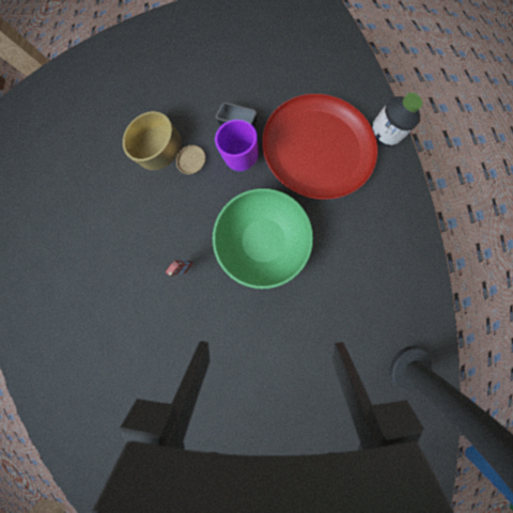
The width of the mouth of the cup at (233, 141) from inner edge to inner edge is 2 inches.
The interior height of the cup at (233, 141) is 3 inches.
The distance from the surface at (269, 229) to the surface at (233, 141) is 7 inches.
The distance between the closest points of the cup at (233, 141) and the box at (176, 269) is 7 inches.
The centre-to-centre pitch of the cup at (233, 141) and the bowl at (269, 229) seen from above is 6 inches.
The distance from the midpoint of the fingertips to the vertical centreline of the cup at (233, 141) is 10 inches.
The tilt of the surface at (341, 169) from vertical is 90 deg.
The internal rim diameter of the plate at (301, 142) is 8 inches.
